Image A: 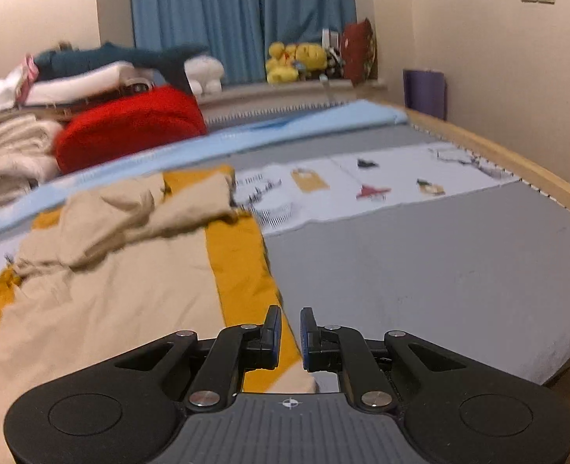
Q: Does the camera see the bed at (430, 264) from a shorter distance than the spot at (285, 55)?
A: Yes.
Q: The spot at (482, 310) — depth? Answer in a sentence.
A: The distance between the lens and the spot at (482, 310) is 278 mm.
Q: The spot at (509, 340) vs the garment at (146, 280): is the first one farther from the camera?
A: No.
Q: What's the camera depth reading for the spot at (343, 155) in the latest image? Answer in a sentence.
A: The spot at (343, 155) in the latest image sits 760 mm from the camera.
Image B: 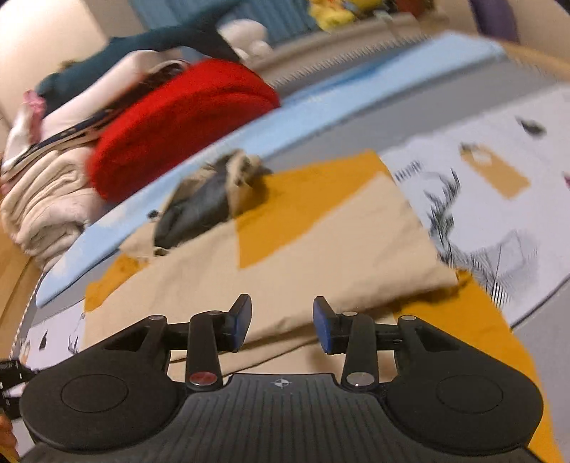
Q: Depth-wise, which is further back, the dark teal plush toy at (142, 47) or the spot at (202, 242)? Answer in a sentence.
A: Of the pair the dark teal plush toy at (142, 47) and the spot at (202, 242), the one farther out is the dark teal plush toy at (142, 47).
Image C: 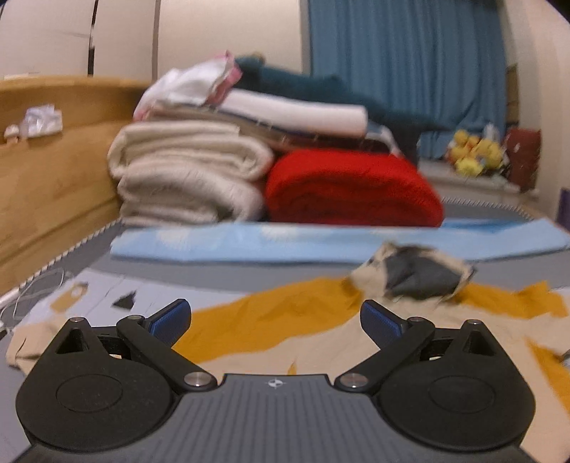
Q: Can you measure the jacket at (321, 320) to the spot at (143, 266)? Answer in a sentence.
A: The 3D distance between the jacket at (321, 320) and the spot at (143, 266) comes to 492 mm.
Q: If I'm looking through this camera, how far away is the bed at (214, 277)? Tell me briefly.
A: The bed at (214, 277) is at a depth of 605 mm.
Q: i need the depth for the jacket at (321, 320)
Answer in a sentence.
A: From where the picture was taken, the jacket at (321, 320) is about 417 mm away.
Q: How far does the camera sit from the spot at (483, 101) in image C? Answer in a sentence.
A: Looking through the camera, the spot at (483, 101) in image C is about 1346 mm away.
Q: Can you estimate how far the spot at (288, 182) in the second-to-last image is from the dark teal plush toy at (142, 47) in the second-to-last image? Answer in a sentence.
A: The distance of the dark teal plush toy at (142, 47) in the second-to-last image from the spot at (288, 182) in the second-to-last image is about 692 mm.
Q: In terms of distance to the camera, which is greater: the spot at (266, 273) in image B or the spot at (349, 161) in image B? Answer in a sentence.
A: Comparing the spot at (266, 273) in image B with the spot at (349, 161) in image B, the object at greater depth is the spot at (349, 161) in image B.
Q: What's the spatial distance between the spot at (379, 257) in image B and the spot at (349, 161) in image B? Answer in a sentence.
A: The distance of the spot at (379, 257) in image B from the spot at (349, 161) in image B is about 204 mm.
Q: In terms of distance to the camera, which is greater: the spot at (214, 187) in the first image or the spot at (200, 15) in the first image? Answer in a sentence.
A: Checking the spot at (214, 187) in the first image against the spot at (200, 15) in the first image, the farther from the camera turns out to be the spot at (200, 15) in the first image.
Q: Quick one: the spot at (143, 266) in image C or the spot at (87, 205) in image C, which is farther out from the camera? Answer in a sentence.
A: Of the spot at (87, 205) in image C and the spot at (143, 266) in image C, the camera is farther from the spot at (87, 205) in image C.
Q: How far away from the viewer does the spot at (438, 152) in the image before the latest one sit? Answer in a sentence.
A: In camera coordinates, the spot at (438, 152) in the image before the latest one has a depth of 328 mm.
